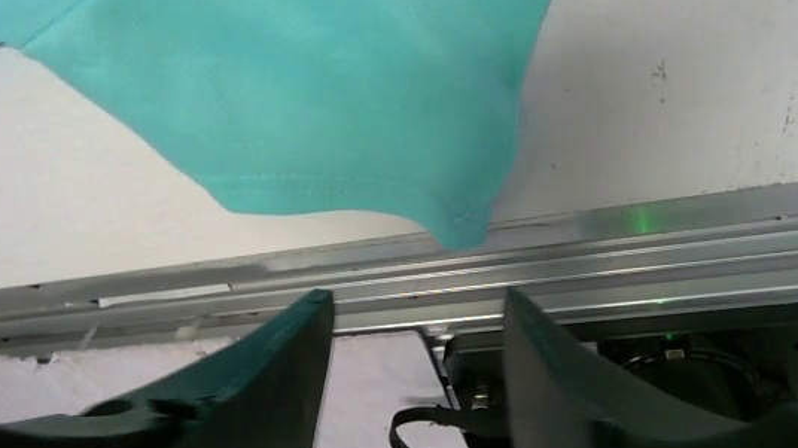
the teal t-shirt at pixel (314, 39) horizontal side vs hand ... left
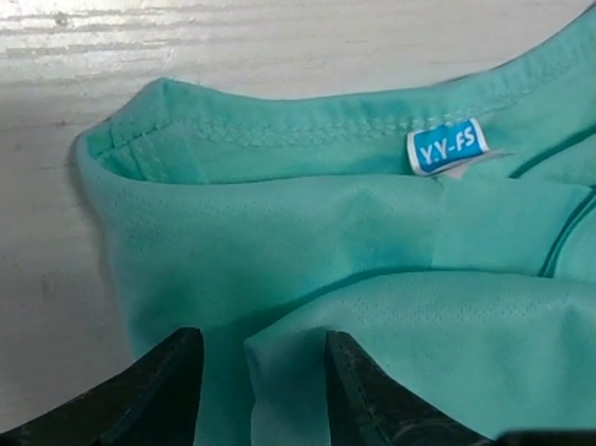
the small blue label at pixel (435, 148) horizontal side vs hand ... right
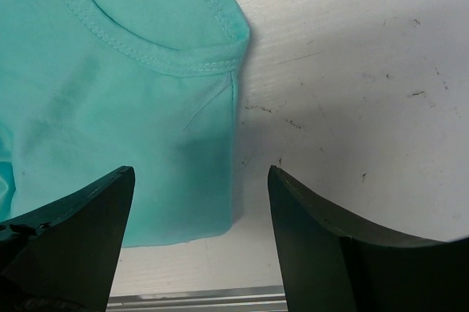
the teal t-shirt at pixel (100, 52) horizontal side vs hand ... left
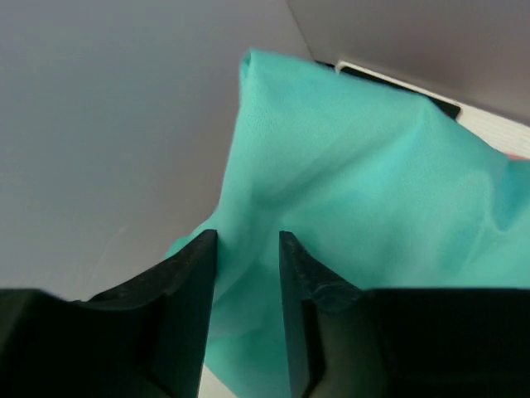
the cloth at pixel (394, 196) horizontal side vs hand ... right
